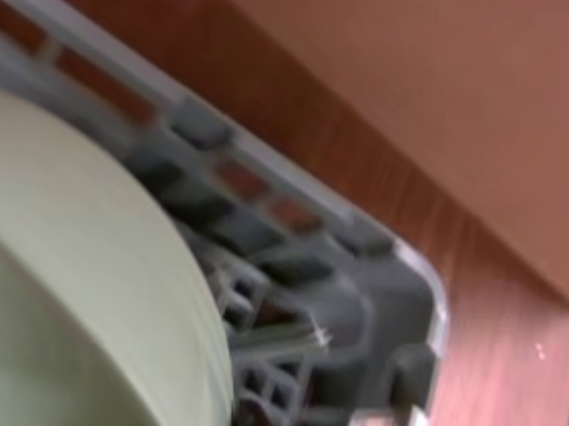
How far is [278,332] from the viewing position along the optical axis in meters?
0.34

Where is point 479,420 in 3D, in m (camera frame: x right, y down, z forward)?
(0.132, 0.143, 0.468)

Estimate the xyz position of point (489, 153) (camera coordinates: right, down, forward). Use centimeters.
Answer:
(14.1, -4.2, 46.8)

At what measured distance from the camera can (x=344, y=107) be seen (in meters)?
0.47

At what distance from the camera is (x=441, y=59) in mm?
416

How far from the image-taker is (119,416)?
131 mm

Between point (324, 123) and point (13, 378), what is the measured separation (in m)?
0.35

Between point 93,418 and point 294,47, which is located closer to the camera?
point 93,418

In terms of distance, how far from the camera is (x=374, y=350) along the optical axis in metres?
0.33

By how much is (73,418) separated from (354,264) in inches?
8.32

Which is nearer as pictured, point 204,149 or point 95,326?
point 95,326

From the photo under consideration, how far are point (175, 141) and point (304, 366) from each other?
0.14 m

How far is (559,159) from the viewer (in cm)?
45.2

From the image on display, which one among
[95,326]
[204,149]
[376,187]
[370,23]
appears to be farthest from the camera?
[376,187]

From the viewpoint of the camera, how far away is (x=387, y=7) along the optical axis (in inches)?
15.63

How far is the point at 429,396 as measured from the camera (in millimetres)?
312

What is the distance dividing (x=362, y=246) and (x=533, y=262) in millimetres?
279

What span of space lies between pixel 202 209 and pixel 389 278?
99 millimetres

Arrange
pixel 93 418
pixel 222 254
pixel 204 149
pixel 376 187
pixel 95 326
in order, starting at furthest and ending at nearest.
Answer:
pixel 376 187 → pixel 222 254 → pixel 204 149 → pixel 93 418 → pixel 95 326

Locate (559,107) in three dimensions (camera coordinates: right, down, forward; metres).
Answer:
(0.168, -0.065, 0.416)

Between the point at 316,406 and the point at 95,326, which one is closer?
the point at 95,326

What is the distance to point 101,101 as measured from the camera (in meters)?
0.29

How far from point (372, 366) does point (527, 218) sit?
0.24 meters
